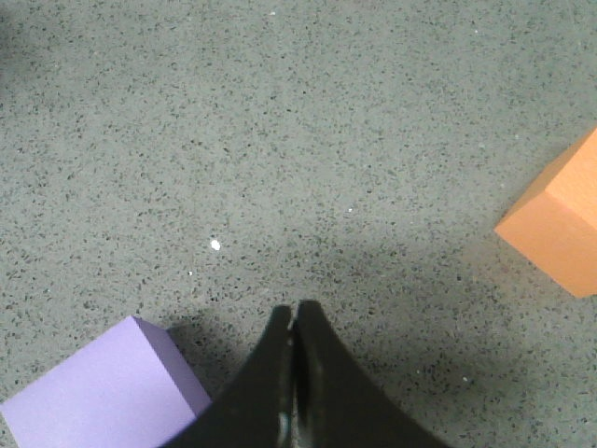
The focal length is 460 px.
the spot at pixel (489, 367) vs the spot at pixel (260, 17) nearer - The spot at pixel (489, 367).
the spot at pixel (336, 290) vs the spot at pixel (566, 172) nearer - The spot at pixel (566, 172).
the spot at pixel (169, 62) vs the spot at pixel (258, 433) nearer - The spot at pixel (258, 433).
